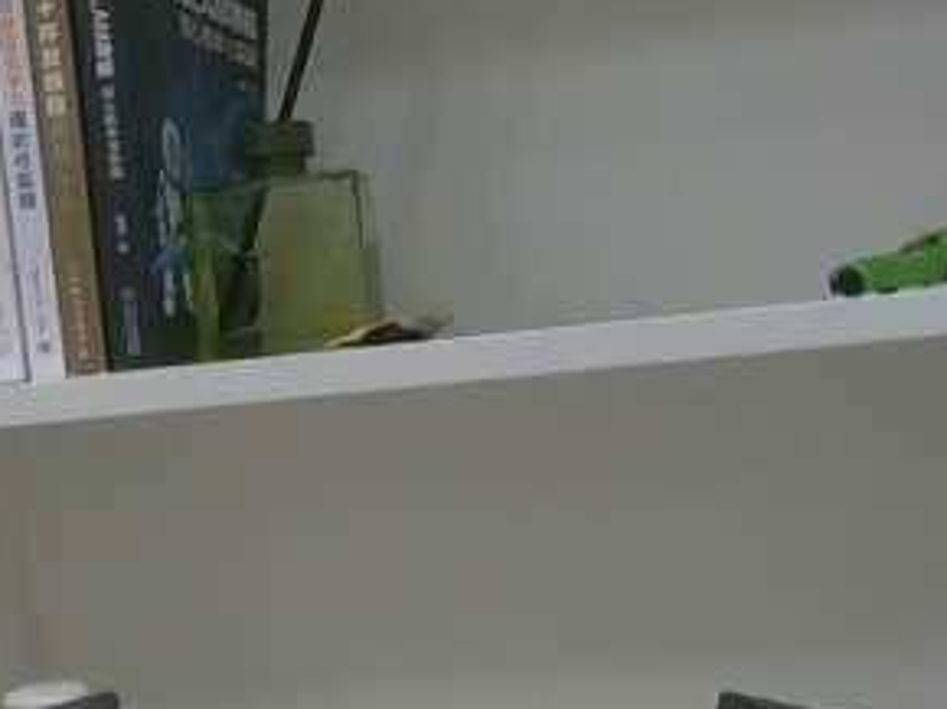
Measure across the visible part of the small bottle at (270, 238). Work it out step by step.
Actual size ≈ 9.1 cm
Endpoints: (190, 246), (369, 229)
Apparent size = √((369 − 190)² + (246 − 229)²) = 180 px
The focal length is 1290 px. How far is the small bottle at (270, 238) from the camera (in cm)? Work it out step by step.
Depth = focal length × actual size ÷ apparent size = 1290 × 9.1 ÷ 180 = 65.2 cm
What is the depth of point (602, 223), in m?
0.736
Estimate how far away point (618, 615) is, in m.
0.752
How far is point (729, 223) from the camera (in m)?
0.725
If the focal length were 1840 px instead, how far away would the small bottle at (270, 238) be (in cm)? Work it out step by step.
Depth = focal length × actual size ÷ apparent size = 1840 × 9.1 ÷ 180 = 93.0 cm
